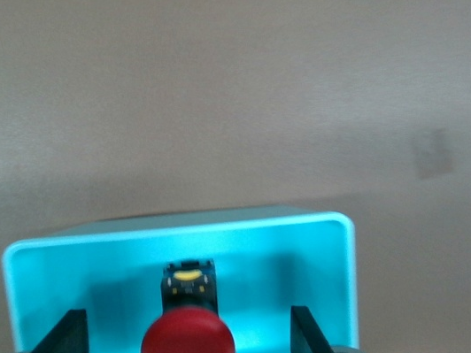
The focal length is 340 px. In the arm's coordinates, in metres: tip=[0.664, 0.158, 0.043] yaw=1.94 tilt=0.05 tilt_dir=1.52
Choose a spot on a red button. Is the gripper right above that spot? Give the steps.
Red button: at (188, 346)
Going straight down, the gripper lands at: (191, 315)
Gap right in the picture: about -0.001 m
Gap up in the picture: about 0.004 m
Picture right, in the arm's axes = (cos(yaw), sin(yaw)) = (cos(1.94), sin(1.94)) = (-0.361, 0.933)
Picture up, in the arm's axes = (-sin(yaw), cos(yaw)) = (-0.933, -0.361)
Move = gap right * picture right + gap up * picture up = -0.001 * (-0.361, 0.933) + 0.004 * (-0.933, -0.361) = (-0.003, -0.002) m
Target = tip + move = (0.664, 0.158) + (-0.003, -0.002) = (0.661, 0.156) m
Distance to move = sqrt((-0.003)^2 + (-0.002)^2) = 0.004 m
Lined up (within 0.02 m)? 0.004 < 0.02, so yes
